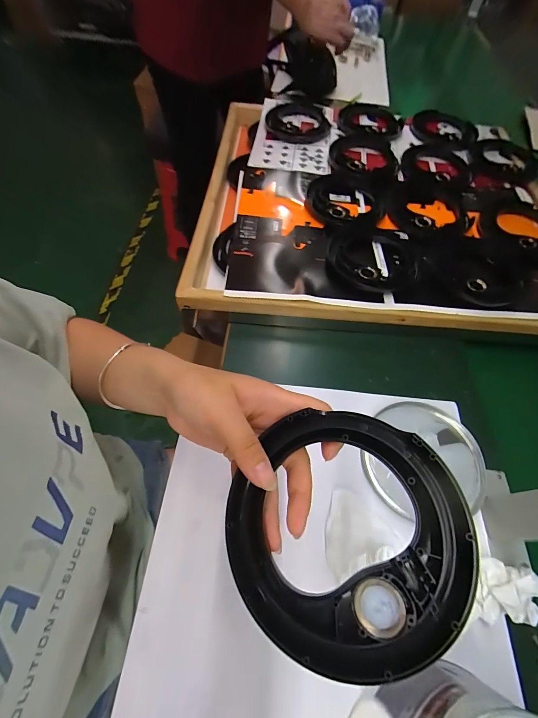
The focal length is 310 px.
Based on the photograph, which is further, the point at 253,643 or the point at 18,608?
the point at 253,643

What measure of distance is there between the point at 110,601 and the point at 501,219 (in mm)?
753

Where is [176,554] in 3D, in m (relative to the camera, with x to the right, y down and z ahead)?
(-0.085, 0.181, 0.290)

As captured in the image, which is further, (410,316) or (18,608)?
(410,316)

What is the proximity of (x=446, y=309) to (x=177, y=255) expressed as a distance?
53.08 inches

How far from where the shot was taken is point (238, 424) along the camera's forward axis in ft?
0.643

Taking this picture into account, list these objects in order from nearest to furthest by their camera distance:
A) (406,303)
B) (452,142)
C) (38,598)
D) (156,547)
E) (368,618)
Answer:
(368,618) → (38,598) → (156,547) → (406,303) → (452,142)

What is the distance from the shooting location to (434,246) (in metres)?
0.482

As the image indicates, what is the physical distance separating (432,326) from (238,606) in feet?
1.270

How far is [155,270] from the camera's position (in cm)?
178.3

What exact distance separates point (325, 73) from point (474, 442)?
0.990m

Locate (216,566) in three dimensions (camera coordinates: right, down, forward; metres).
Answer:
(-0.048, 0.191, 0.289)

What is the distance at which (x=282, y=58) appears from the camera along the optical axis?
930mm

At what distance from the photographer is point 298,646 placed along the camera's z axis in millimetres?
164

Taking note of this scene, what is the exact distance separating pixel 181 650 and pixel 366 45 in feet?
5.069

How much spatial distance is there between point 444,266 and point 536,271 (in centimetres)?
13.2

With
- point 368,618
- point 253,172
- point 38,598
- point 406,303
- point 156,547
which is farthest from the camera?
point 253,172

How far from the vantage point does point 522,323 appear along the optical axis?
0.409 m

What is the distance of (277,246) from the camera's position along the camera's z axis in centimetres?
46.7

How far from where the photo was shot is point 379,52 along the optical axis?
97.3 cm

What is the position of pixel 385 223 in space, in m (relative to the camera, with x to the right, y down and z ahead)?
(0.187, -0.217, 0.501)

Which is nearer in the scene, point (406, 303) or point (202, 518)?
point (202, 518)

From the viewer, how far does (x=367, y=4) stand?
1178mm
